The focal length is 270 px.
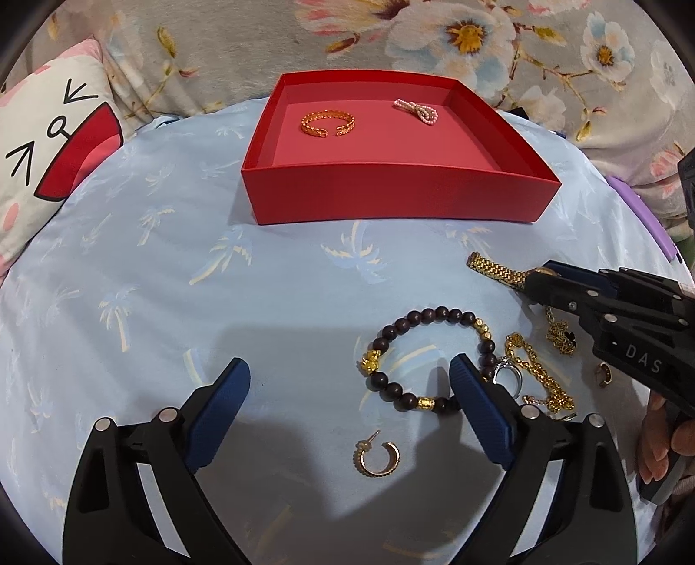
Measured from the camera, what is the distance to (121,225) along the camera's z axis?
180mm

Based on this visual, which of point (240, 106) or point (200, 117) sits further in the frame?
point (240, 106)

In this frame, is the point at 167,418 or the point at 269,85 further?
the point at 269,85

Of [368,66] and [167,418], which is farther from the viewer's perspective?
[368,66]

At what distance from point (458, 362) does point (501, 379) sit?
0.127ft

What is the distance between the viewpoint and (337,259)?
0.161 meters

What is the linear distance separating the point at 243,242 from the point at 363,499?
162mm

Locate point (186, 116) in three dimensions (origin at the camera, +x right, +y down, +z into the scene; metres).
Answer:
(-0.298, -0.306, 0.356)

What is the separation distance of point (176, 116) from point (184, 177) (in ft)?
0.936

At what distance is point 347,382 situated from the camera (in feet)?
0.379

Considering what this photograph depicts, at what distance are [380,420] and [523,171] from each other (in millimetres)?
245

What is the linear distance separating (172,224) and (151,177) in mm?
117

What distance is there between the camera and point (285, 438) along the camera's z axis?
0.098m

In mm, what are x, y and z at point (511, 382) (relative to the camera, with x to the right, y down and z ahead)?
(86, 53, 114)

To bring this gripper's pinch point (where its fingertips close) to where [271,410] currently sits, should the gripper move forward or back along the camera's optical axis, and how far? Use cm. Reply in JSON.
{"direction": "back", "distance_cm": 2.6}

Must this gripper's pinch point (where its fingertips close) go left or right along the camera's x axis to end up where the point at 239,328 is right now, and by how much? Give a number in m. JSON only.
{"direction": "left", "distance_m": 0.056}

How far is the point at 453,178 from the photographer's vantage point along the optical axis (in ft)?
0.505

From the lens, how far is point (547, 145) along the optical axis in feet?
0.938

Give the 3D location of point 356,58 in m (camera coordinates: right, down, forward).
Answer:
(0.014, -0.352, 0.311)

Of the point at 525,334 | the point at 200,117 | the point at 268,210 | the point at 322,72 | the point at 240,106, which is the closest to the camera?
the point at 525,334

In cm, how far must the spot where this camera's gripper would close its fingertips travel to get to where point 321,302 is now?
3.0

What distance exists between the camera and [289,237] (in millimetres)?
171

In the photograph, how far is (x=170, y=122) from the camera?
0.347m

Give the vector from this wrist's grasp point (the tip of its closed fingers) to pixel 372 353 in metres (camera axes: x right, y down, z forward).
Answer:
(0.012, -0.002, -0.010)

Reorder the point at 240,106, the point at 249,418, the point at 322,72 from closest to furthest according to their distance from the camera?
1. the point at 249,418
2. the point at 322,72
3. the point at 240,106

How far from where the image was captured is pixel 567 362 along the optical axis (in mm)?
119

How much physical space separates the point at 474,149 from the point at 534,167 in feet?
0.283
